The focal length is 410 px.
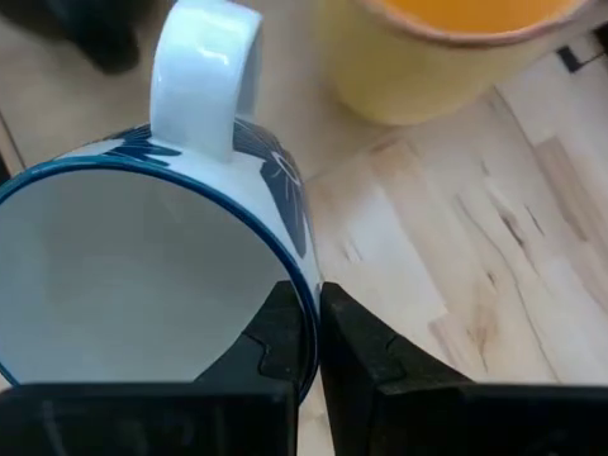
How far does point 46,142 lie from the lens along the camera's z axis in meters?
0.365

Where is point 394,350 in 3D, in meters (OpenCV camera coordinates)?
(0.015, 0.020, 0.069)

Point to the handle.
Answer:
[204, 70]

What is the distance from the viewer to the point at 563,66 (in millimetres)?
379

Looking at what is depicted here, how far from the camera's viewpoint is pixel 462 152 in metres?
0.370

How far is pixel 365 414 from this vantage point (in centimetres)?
6.3

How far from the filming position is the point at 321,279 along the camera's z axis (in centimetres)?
35.6

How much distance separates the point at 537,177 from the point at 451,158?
0.074m

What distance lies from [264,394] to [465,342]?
0.354 metres

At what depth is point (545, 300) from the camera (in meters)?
0.357

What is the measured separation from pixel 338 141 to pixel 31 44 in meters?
0.311

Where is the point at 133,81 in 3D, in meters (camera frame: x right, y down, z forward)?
(-0.159, -0.137, 0.372)

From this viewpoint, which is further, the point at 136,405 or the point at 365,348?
the point at 365,348

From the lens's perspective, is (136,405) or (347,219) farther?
(347,219)

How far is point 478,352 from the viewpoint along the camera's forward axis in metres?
0.352

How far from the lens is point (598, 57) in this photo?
0.381 meters

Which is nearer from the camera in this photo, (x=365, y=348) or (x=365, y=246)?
(x=365, y=348)

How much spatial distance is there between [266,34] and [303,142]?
0.108m
